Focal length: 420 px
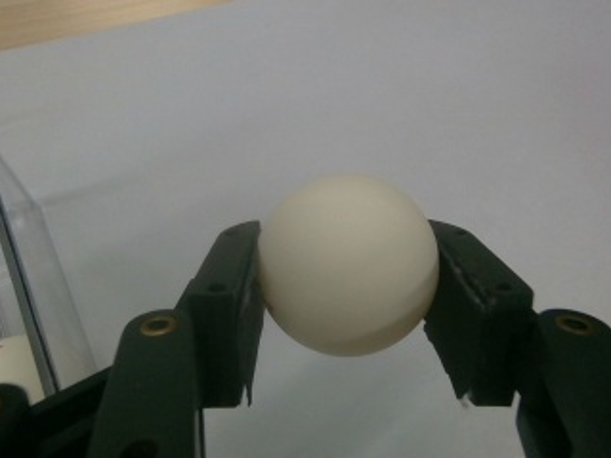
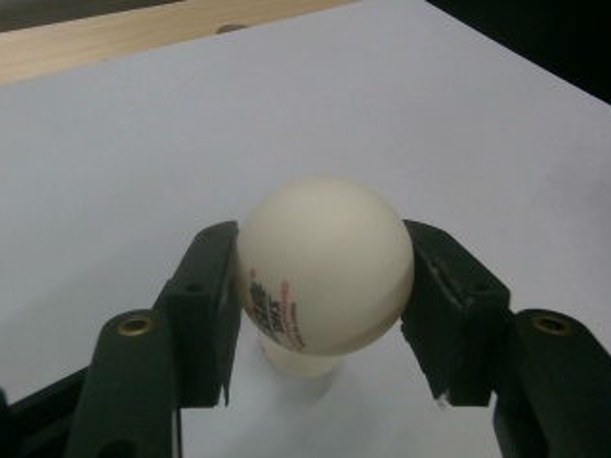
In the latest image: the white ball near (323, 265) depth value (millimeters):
65
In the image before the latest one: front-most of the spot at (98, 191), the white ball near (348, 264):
white ball near (348, 264)
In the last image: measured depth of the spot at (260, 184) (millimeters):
261
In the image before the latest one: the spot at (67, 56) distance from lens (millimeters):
260
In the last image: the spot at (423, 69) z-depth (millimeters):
409
